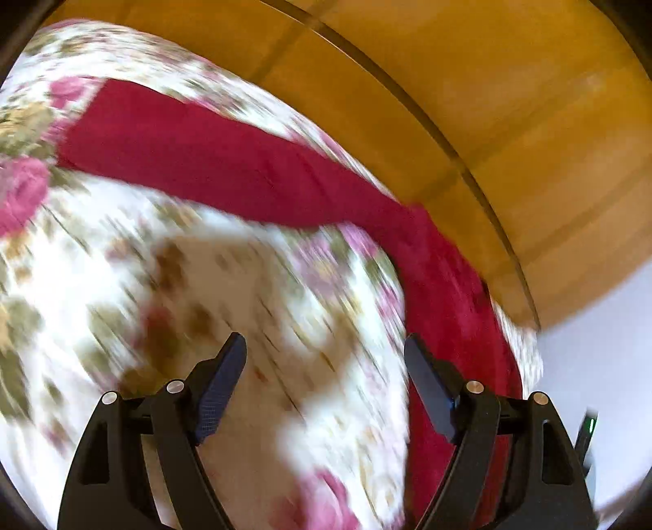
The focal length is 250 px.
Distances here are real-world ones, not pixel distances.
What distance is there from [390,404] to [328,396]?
66mm

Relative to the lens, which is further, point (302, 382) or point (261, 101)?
point (261, 101)

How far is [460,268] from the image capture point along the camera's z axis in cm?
39.6

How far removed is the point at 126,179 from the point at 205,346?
116mm

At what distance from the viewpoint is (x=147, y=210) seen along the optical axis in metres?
0.116

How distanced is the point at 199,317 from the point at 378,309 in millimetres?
158

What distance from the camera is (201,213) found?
0.143 metres

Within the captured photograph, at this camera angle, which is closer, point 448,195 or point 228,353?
point 228,353

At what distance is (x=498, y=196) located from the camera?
0.446 metres

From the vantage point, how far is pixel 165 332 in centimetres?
9.9

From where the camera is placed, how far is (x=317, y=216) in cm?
21.3

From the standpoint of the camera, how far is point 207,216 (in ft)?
0.477

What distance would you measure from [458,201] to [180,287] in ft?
1.774

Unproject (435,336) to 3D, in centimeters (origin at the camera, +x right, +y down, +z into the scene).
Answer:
(12.3, 7.4, 25.4)

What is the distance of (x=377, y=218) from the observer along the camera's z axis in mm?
259

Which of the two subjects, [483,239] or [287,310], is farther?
[483,239]

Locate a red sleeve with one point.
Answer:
[228, 171]

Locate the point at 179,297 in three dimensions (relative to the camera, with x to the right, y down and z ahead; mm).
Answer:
(-77, 14, 112)
